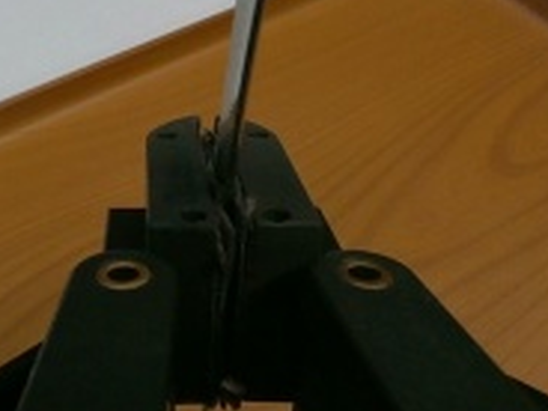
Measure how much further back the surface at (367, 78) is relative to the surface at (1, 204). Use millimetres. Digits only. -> 86
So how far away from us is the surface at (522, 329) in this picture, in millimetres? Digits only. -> 246
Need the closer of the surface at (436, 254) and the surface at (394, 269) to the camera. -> surface at (394, 269)
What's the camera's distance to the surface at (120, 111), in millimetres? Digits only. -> 250
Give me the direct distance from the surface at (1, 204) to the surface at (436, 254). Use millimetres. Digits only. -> 158
